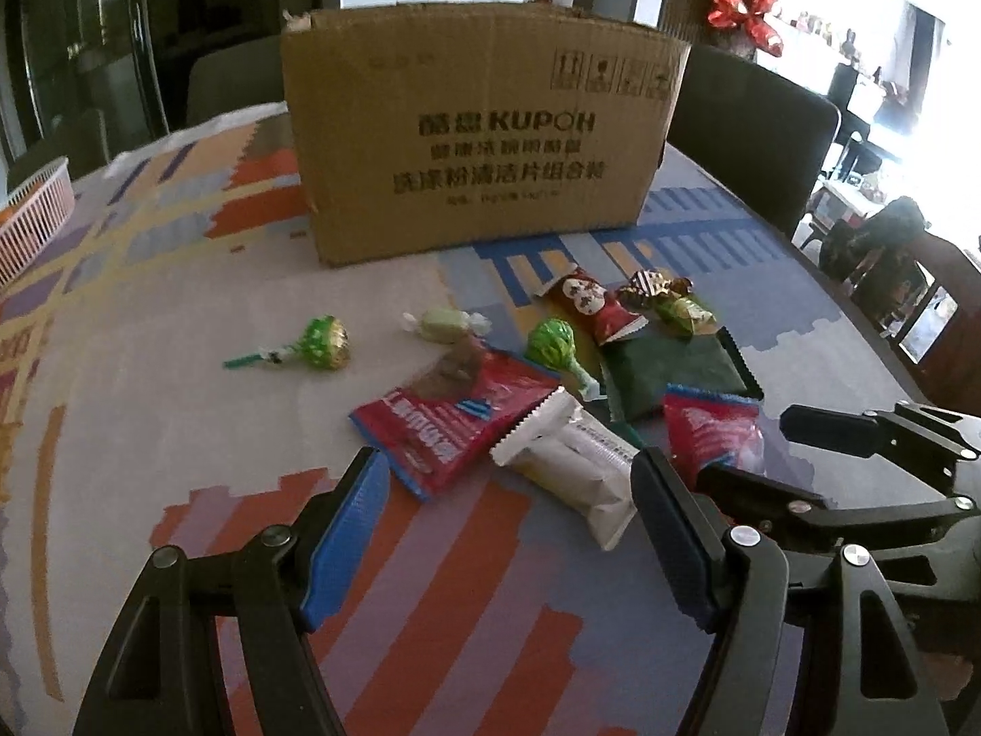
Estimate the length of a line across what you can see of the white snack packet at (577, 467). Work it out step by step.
True size: about 3.4 cm
Edges: (555, 495), (608, 429)
Apparent size = sqrt((608 - 555)^2 + (495 - 429)^2) = 85 px
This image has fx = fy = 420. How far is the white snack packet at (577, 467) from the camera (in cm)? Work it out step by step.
Depth = focal length * true size / apparent size = 420 * 3.4 / 85 = 16.8 cm
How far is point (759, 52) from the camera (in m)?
2.039
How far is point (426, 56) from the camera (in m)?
0.163
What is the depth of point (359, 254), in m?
0.244
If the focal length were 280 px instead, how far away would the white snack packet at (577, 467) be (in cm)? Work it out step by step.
Depth = focal length * true size / apparent size = 280 * 3.4 / 85 = 11.2 cm
